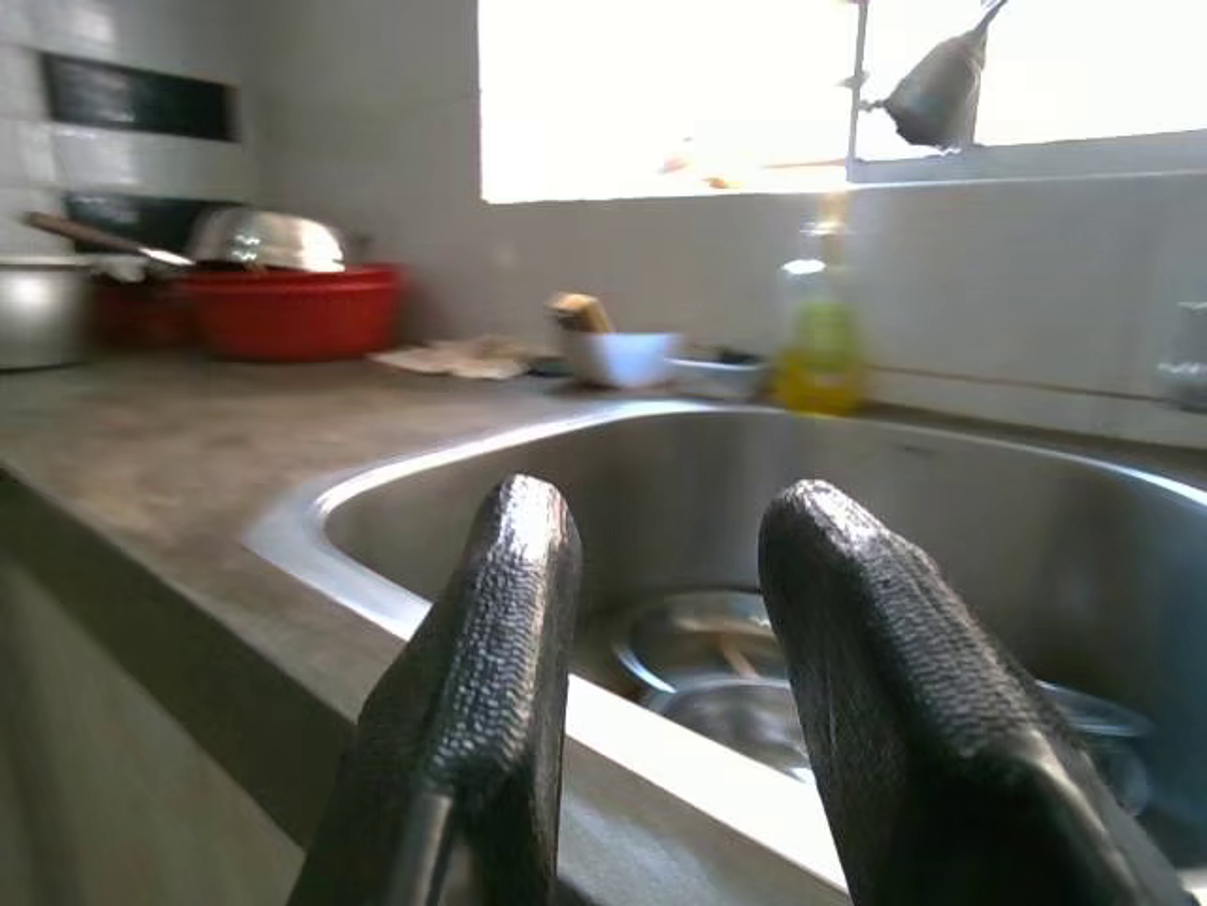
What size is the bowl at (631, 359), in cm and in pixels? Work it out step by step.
True size ≈ 10.3 cm
Edges: (566, 359), (668, 360)
Size in pixels = sqrt((668 - 566)^2 + (360 - 359)^2) = 102 px
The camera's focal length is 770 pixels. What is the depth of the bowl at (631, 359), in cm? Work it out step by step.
Distance = focal length * true size / size in pixels = 770 * 10.3 / 102 = 77.8 cm
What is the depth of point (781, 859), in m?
0.17
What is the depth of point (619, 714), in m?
0.23
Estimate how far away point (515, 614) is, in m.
0.07
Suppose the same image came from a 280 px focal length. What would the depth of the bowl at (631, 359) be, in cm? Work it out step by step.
Distance = focal length * true size / size in pixels = 280 * 10.3 / 102 = 28.3 cm
